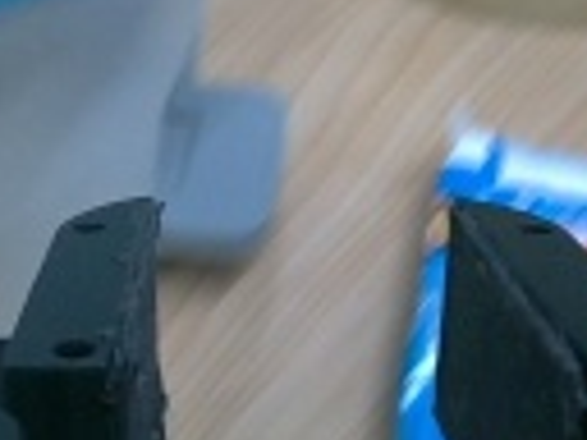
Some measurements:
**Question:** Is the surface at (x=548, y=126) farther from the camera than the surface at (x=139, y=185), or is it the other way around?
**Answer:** the surface at (x=548, y=126)

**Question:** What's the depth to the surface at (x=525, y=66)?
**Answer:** 402 millimetres

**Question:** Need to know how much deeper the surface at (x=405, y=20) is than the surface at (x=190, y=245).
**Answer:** 134 millimetres

